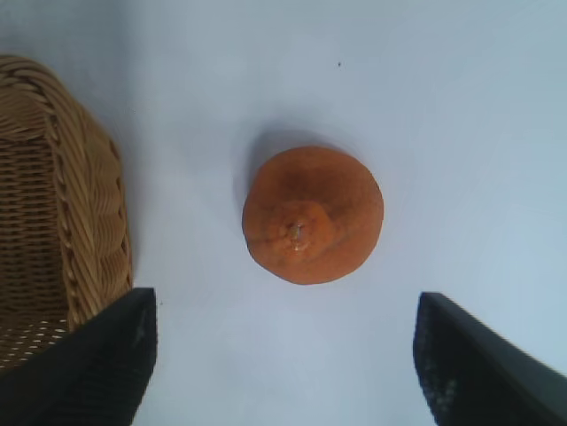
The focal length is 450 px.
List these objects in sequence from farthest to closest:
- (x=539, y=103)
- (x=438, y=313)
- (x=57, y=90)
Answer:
(x=539, y=103)
(x=57, y=90)
(x=438, y=313)

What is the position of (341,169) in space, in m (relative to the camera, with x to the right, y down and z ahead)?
(0.033, -0.020, 0.272)

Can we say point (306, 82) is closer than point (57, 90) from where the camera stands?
No

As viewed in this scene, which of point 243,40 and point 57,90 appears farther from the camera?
point 243,40

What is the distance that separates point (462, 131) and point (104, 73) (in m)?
0.240

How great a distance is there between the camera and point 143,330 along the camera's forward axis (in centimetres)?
10.9

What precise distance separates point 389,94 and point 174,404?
0.258m

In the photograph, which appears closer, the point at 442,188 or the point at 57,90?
the point at 57,90

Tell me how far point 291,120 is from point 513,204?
0.490 feet

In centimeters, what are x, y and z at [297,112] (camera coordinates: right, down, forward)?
(0.7, -6.0, 29.8)

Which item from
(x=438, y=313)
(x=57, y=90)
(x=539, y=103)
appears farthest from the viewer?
(x=539, y=103)

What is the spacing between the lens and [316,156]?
0.280 metres

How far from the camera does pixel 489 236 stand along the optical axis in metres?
0.287

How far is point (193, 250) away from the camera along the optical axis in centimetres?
31.4

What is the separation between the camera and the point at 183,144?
0.310 metres

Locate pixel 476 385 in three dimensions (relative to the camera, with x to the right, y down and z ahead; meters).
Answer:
(0.037, 0.036, 0.089)

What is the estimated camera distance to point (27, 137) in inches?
11.46

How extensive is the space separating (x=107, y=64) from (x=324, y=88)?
0.490 ft

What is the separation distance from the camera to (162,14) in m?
0.306

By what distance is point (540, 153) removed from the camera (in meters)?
0.281

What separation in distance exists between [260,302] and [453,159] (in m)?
0.157

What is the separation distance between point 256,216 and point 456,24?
0.563ft

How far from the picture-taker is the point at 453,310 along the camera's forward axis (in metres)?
0.107
